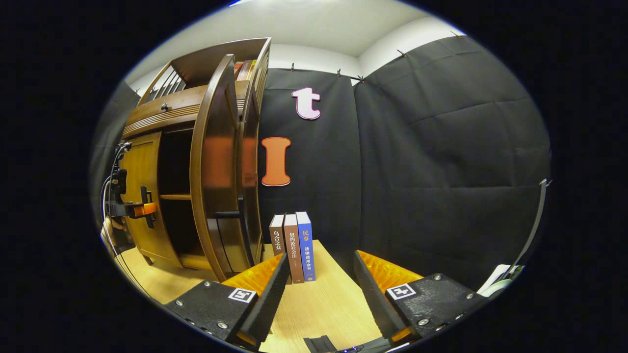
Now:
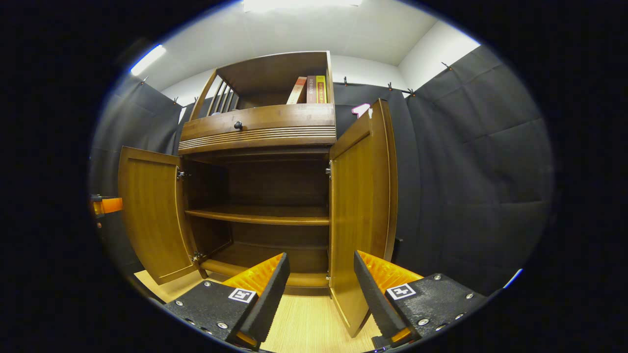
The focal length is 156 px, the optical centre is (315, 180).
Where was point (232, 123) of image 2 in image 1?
[161, 105]
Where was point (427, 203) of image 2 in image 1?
[369, 188]
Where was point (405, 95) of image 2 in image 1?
[354, 81]
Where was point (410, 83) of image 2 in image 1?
[364, 71]
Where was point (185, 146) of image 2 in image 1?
[128, 130]
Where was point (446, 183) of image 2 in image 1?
[390, 166]
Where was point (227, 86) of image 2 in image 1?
[177, 74]
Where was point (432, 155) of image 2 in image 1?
[375, 139]
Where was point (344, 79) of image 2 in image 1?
[292, 65]
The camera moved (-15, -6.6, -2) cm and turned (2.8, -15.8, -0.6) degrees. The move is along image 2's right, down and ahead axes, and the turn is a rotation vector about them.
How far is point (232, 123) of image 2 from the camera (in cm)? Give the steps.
Same point in image 1: (161, 105)
Lens distortion: too large to triangulate
Depth ~ 42.9 cm
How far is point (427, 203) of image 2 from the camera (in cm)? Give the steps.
Same point in image 1: (369, 188)
Lens distortion: too large to triangulate
Depth ~ 81.9 cm
